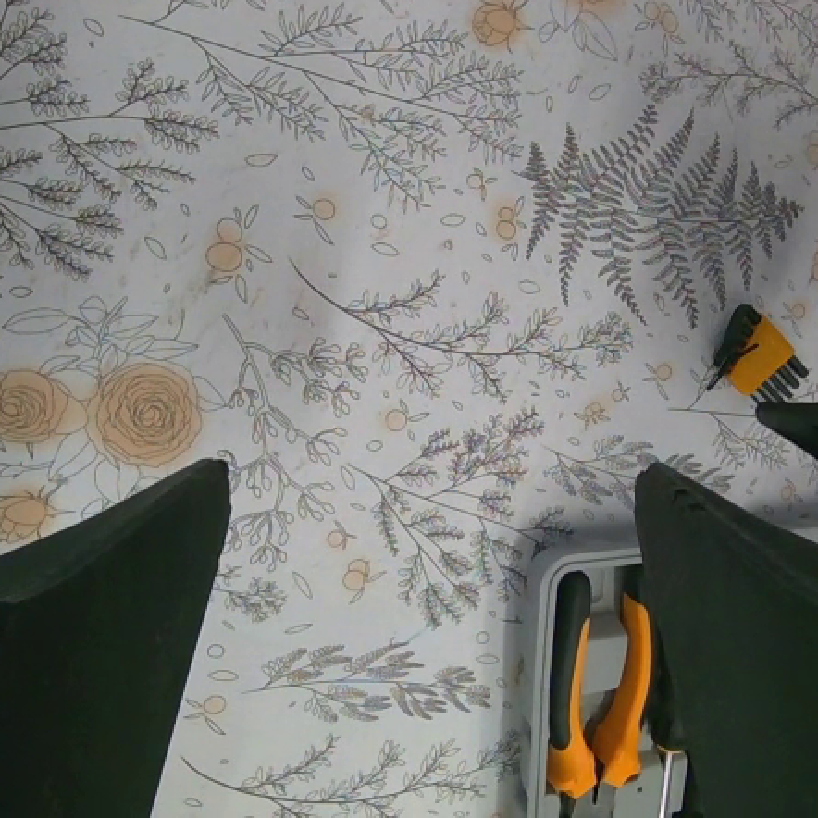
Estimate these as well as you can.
How far ahead of the fingertips is the floral cloth @ (391, 221), measured along the gripper's pointing direction? Answer in a sentence.
=> Ignoring sideways offset, the floral cloth @ (391, 221) is ahead of the fingertips along the tool axis by 154 millimeters.
Which way is the floral cloth @ (391, 221) from the fingertips, left or right, and how far? Answer in a sentence.
=> Lining my fingers up with the floral cloth @ (391, 221) takes a sideways move of 18 millimeters to the left.
If I wanted my jaws lined up with the pliers @ (580, 767), how far would I slide sideways? Answer in a sentence.
=> The lateral move that lines the hand up with the pliers @ (580, 767) is 64 millimeters to the right.
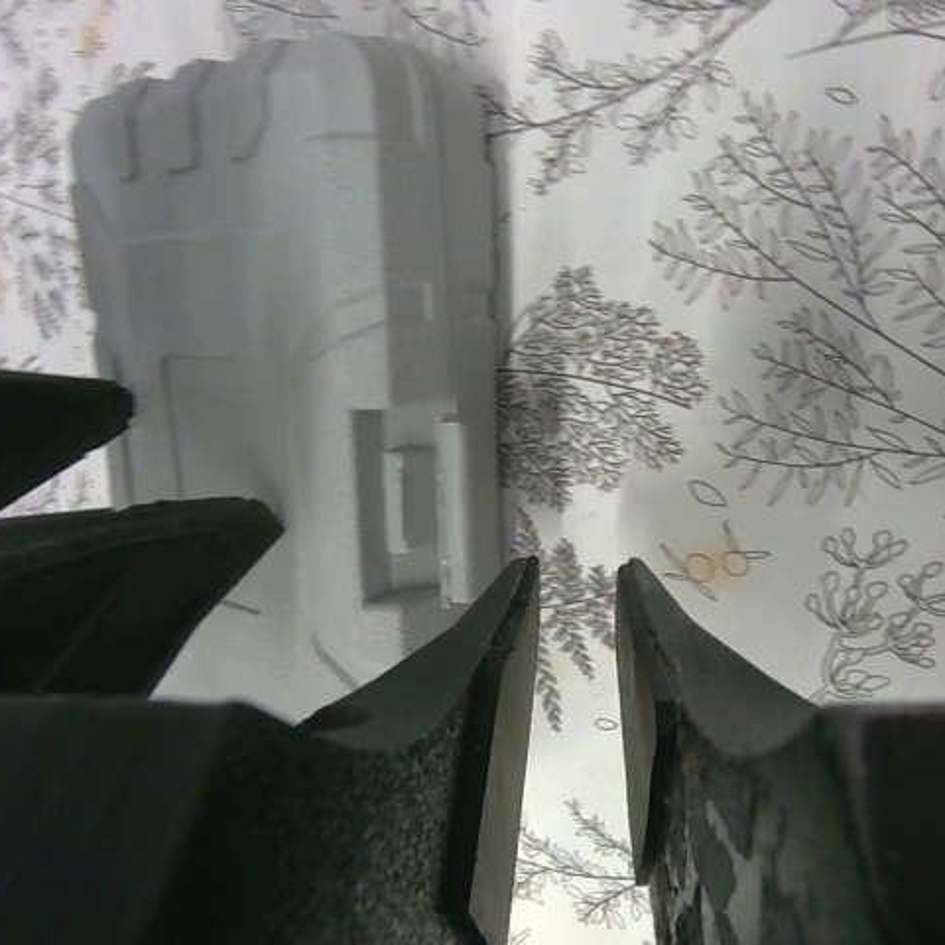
How far ahead of the fingertips is the floral cloth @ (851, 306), measured along the gripper's pointing direction? Answer in a sentence.
=> Ignoring sideways offset, the floral cloth is ahead of the fingertips along the tool axis by 42 millimeters.
Which way is the floral cloth from the fingertips, left or right, and how far? Answer in a sentence.
=> Lining my fingers up with the floral cloth takes a sideways move of 54 millimeters to the right.
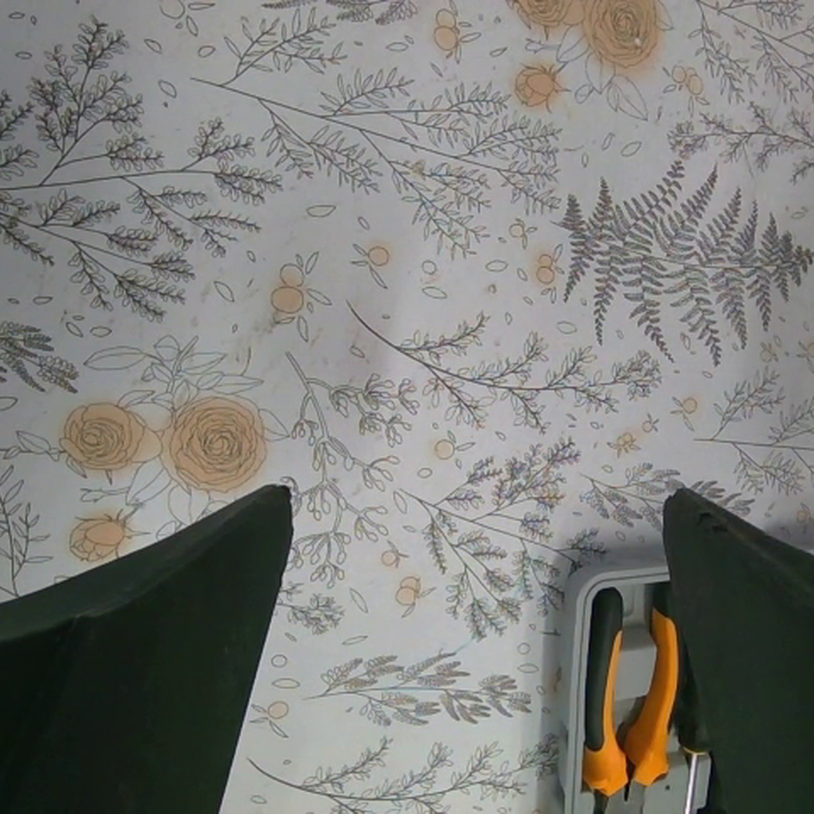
Which way is the pliers @ (616, 770) from the fingertips, left or right, and how far? Answer in a sentence.
=> Lining my fingers up with the pliers @ (616, 770) takes a sideways move of 66 millimeters to the right.
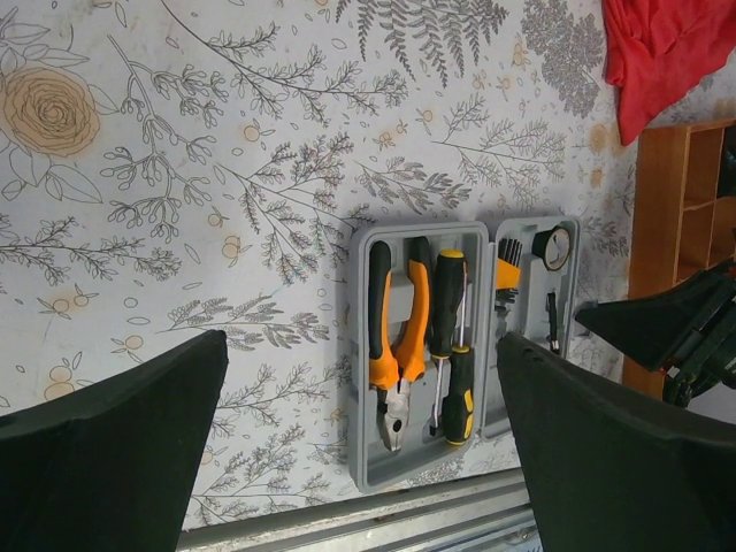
Which way is the tape measure from the fingertips, left or right, and how far? Answer in a sentence.
=> Lining my fingers up with the tape measure takes a sideways move of 173 millimeters to the right.
